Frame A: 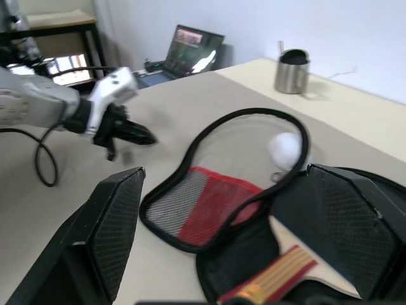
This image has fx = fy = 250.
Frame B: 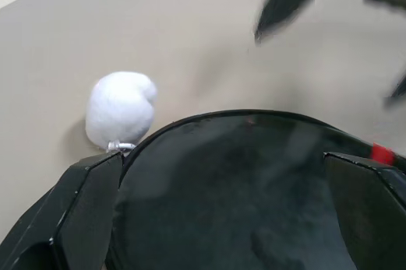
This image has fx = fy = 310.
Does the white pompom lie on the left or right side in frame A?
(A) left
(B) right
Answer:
B
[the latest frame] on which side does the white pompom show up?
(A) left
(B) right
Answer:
A
